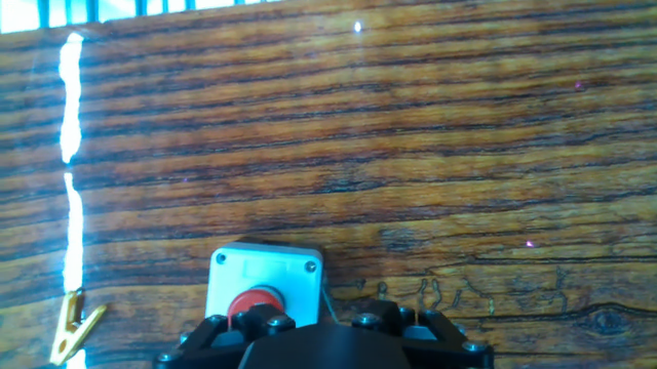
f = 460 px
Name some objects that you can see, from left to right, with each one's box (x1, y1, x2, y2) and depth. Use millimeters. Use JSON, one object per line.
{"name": "gold metal clip", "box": [50, 290, 107, 366], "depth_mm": 357}
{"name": "white box with red button", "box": [205, 240, 323, 327], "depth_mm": 296}

